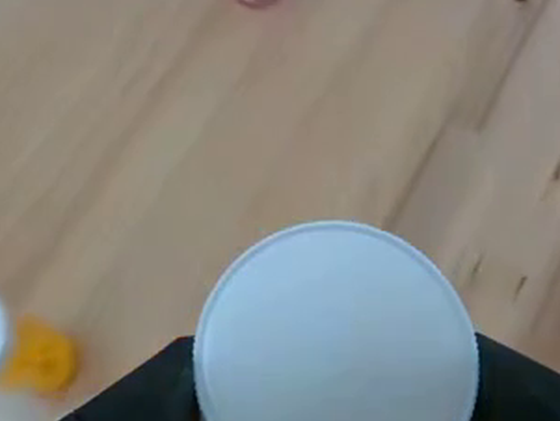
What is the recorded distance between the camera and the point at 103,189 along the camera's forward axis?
22.0 centimetres

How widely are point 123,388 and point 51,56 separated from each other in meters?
0.190

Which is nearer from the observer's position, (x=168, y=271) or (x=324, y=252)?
(x=324, y=252)

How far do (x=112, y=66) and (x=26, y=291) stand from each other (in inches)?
3.60

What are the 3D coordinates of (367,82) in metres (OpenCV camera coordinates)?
(0.033, -0.048, 0.233)

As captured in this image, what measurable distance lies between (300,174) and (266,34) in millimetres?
59

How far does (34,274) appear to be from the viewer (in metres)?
0.211

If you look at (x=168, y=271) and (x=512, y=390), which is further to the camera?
(x=168, y=271)

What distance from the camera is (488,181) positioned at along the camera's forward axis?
380mm

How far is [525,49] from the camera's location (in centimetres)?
41.0

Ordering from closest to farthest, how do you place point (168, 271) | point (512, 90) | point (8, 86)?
point (168, 271) < point (8, 86) < point (512, 90)

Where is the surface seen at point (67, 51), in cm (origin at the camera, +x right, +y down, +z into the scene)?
(-8.3, -6.2, 23.8)

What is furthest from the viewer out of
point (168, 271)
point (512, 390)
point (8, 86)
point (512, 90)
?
point (512, 90)

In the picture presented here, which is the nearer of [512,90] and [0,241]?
[0,241]

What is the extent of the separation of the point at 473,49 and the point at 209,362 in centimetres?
18.8

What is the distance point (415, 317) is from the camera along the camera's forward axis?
9.6 centimetres

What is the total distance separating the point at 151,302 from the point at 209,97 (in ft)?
0.263

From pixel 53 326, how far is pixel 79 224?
0.038 meters

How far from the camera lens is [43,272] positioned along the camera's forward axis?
0.211 meters

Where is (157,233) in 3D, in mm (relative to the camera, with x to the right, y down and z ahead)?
(-44, 9, 214)

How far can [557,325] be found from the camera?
351mm

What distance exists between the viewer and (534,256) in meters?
0.364

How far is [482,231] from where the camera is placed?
0.369 metres
